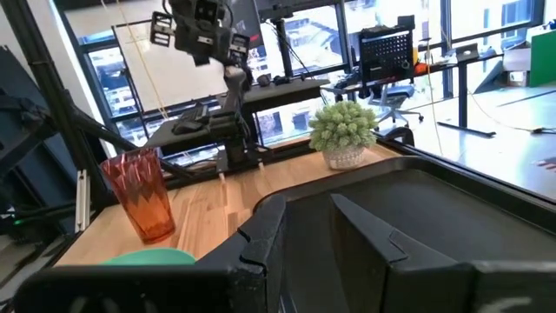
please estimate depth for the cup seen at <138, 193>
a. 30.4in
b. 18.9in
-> b
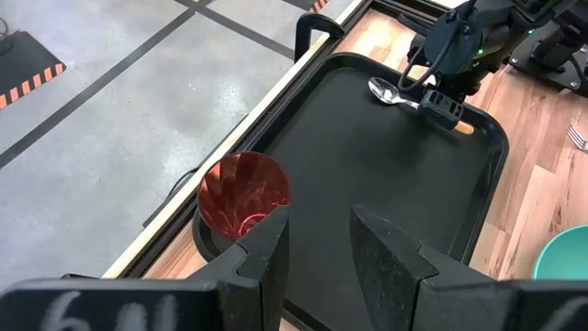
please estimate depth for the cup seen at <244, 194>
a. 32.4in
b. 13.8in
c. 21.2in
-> b
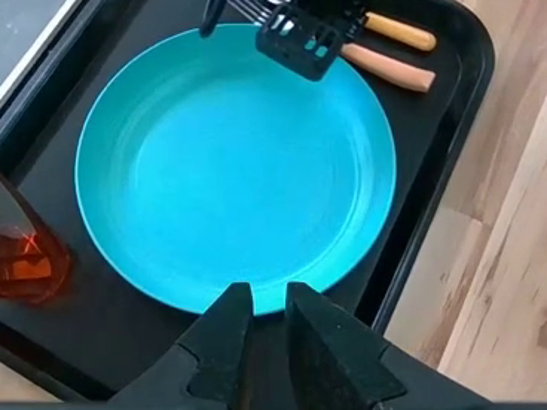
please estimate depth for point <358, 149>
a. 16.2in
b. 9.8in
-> a
